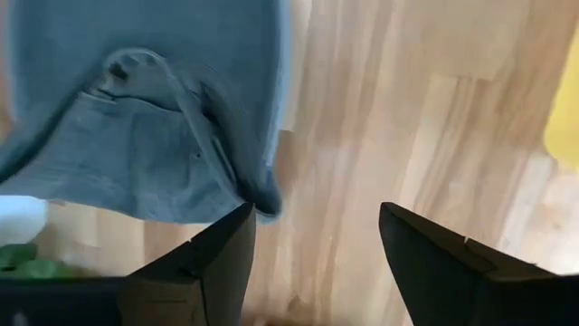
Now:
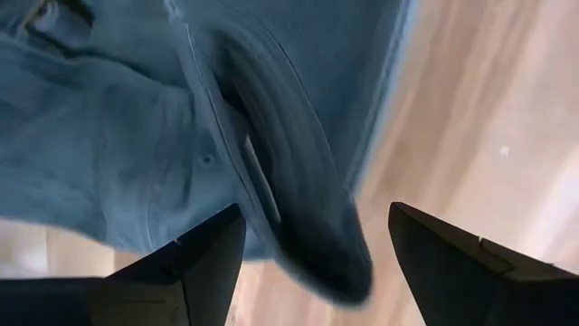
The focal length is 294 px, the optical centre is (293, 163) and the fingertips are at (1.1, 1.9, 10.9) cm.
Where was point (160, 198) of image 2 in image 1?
[173, 180]
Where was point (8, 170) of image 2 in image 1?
[78, 170]
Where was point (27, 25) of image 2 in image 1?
[98, 89]
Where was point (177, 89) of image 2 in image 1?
[178, 113]
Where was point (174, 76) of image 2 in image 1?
[175, 105]
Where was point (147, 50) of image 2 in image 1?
[157, 91]
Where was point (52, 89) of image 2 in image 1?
[106, 118]
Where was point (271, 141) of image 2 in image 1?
[231, 139]
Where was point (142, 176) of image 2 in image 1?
[159, 168]
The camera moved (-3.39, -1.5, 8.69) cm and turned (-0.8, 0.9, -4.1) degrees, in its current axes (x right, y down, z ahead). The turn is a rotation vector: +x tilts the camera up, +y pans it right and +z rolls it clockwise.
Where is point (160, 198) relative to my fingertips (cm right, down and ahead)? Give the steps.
In image 1: (173, 180)
Lens distortion: small
Corrected for the turn = (173, 180) rotated by (0.8, -0.9, 4.1) degrees = (167, 167)
Shift in y = 167 - 198 = -31 px
Pixels from centre = 167 - 163 = 4 px
Depth = (focal length * move down - pixels from centre * move ahead) / shift = (294 * (-1.5) - 4 * 8.69) / (-31) = (-441 - 34.76) / (-31) = -475.76 / (-31) = 15.3 cm
Right of the camera = (x - centre x) * depth / focal length = (160 - 293) * 15.3 / 294 = -6.9 cm
Down from the camera = (y - centre y) * depth / focal length = (198 - 163) * 15.3 / 294 = 1.8 cm
Offset = (right, down, depth) - fingertips = (-6.9, 1.8, 15.3) - (1.1, 1.9, 10.9) = (-8.0, -0.1, 4.4) cm
Between the fingers? no
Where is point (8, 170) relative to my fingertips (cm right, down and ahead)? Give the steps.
In image 1: (78, 170)
Lens distortion: small
Corrected for the turn = (78, 170) rotated by (0.8, -0.9, 4.1) degrees = (71, 150)
Shift in x = 71 - 8 = 63 px
Pixels from centre = 71 - 293 = -222 px
Depth = (focal length * move right - pixels from centre * move ahead) / shift = (294 * (-3.39) - (-222) * 8.69) / 63 = (-996.66 - (-1929.18)) / 63 = 932.52 / 63 = 14.8 cm
Right of the camera: about -14.6 cm
Down from the camera: about 0.4 cm
Offset = (right, down, depth) - fingertips = (-14.6, 0.4, 14.8) - (1.1, 1.9, 10.9) = (-15.7, -1.5, 3.9) cm
Between the fingers? no
